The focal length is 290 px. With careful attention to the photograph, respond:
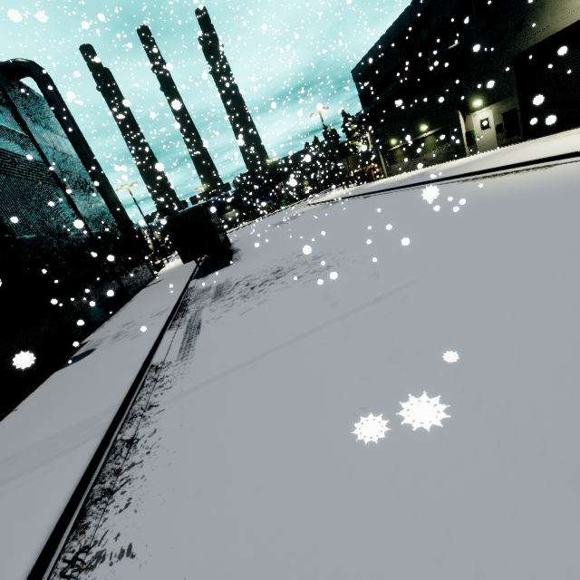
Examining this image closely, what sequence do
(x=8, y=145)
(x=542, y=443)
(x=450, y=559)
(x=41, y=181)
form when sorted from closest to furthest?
(x=450, y=559) → (x=542, y=443) → (x=8, y=145) → (x=41, y=181)

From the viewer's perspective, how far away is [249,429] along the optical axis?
157 inches

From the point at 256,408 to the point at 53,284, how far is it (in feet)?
44.4

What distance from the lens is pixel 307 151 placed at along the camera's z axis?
67.8 meters

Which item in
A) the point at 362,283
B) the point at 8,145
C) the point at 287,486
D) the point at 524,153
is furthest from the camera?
the point at 8,145

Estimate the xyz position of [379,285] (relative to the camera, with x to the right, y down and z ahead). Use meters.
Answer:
(2.06, -0.09, 6.71)

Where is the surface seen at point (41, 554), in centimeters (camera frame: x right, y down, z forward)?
(-268, 284, 312)

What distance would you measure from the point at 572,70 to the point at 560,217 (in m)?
14.7

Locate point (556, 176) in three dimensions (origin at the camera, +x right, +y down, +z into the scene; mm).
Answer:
(8463, -3606, 9195)

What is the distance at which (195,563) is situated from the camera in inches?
104

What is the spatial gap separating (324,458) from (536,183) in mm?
11046

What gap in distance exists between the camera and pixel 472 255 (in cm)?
631

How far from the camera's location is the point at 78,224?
4.03 meters

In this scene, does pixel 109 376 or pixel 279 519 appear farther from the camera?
pixel 109 376

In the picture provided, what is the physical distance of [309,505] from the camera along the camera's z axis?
273cm

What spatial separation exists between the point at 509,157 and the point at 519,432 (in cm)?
1607

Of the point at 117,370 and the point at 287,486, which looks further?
the point at 117,370

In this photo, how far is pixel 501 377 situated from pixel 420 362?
903 mm

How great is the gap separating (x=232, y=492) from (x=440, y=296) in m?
4.45

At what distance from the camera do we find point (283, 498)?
2.88 meters

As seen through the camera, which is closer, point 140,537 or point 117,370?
point 140,537

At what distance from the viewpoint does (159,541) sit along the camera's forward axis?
2982 mm

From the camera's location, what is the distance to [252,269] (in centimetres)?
1433
